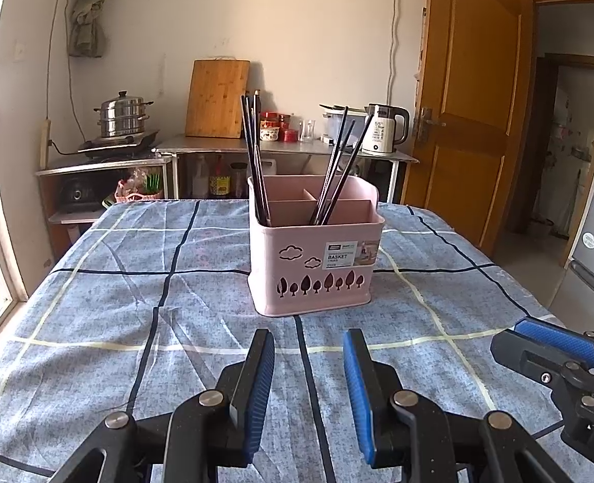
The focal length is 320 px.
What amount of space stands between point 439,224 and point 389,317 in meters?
0.399

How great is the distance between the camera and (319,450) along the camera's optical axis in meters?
0.207

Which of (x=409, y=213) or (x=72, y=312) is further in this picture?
(x=409, y=213)

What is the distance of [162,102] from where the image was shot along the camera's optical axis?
5.040ft

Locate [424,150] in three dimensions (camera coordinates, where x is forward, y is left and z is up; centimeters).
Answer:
(149.0, -64.9, 47.3)

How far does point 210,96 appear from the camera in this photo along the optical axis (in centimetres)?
152.6

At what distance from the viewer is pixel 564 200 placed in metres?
2.745

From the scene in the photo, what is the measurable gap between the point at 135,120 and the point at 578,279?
1.924 metres

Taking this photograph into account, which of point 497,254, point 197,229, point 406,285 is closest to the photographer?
point 406,285

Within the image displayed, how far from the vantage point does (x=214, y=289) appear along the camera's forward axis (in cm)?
39.2

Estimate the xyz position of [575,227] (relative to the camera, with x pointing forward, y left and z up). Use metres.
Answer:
(2.012, -2.490, 0.169)

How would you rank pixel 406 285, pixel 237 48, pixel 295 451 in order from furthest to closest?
pixel 237 48 → pixel 406 285 → pixel 295 451

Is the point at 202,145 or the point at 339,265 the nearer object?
the point at 339,265

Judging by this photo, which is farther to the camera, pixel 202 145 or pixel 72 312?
pixel 202 145

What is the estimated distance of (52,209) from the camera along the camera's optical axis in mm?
1263

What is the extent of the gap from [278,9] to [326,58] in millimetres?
410

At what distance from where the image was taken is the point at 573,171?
2621 mm

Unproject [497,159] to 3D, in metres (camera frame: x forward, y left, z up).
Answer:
(1.560, -1.177, 0.502)

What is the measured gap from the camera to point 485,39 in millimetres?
1232

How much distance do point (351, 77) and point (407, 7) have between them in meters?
0.622

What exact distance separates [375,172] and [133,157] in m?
1.307

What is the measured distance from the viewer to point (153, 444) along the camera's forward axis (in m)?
0.065

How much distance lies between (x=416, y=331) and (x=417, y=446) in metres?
0.307
